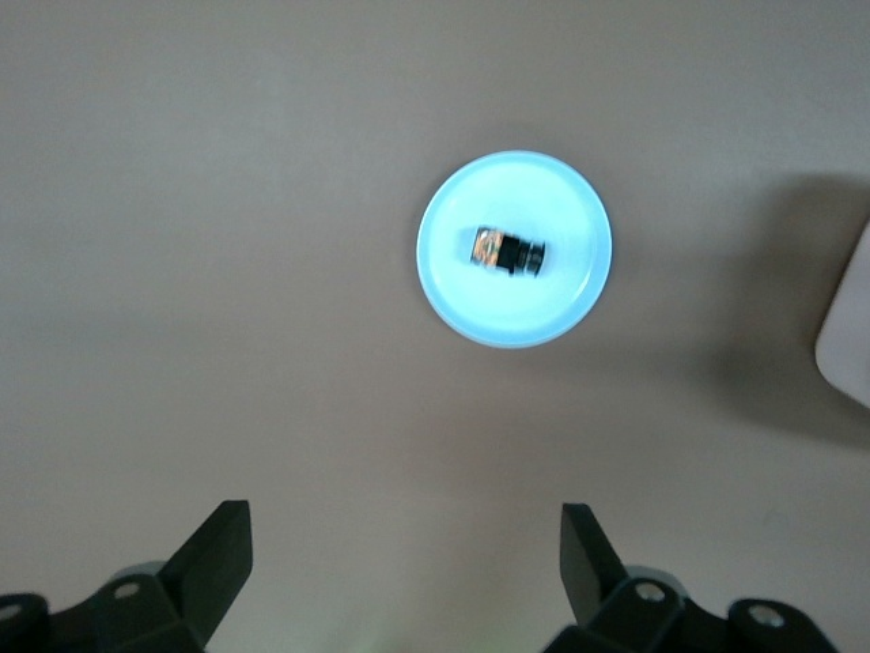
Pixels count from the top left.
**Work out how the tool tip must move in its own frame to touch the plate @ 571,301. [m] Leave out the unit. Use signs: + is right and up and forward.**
(0.141, 0.061, 0.366)

